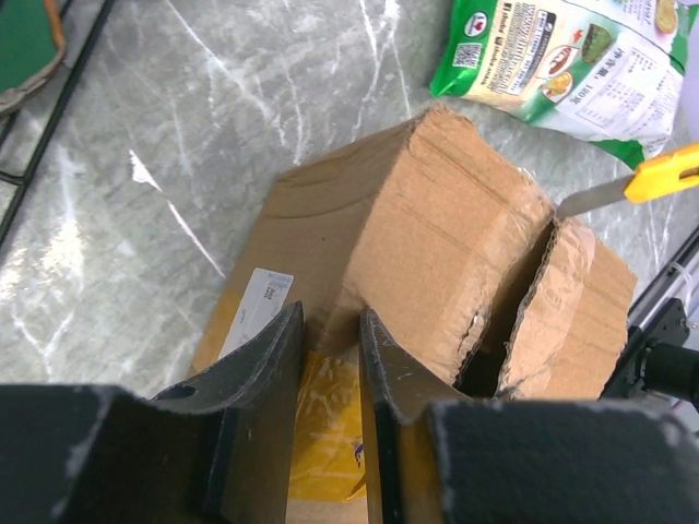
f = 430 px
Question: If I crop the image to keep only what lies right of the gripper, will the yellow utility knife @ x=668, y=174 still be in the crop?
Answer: yes

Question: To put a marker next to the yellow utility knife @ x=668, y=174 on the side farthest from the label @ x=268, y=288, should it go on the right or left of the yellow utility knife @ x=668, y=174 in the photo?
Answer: right

